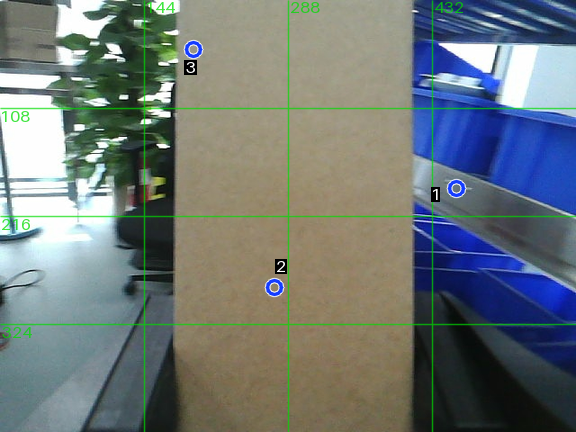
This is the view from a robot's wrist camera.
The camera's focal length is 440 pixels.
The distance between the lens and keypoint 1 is 37.6 inches.
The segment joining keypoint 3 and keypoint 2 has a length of 1.9 inches.
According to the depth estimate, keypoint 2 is 3.4 inches from the camera.
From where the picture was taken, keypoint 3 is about 3.4 inches away.
